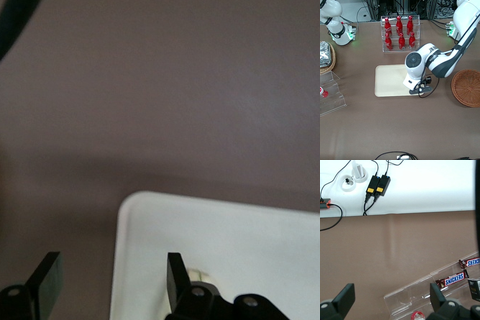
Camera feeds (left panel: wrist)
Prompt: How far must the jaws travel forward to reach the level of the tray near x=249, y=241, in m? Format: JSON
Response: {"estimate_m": 0.148}

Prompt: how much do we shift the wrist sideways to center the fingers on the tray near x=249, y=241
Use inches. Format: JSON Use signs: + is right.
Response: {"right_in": 5.6}

